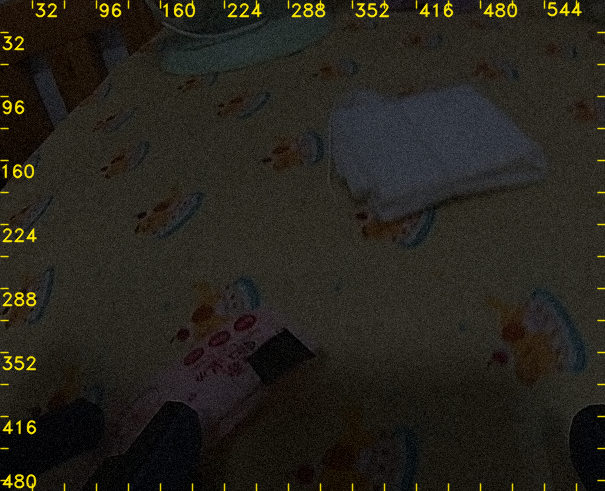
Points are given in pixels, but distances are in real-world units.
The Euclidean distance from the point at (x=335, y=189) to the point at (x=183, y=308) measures 0.092m.
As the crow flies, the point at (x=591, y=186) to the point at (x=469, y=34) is 0.232m.
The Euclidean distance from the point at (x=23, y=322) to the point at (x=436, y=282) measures 0.197m.
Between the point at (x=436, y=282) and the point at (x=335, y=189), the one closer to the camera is the point at (x=436, y=282).
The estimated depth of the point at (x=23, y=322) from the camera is 0.201m.
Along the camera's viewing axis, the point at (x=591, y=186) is 0.196m out.
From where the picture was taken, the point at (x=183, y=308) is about 0.187m away.
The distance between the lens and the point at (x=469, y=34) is 0.364m.
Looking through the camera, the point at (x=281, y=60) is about 0.370m away.
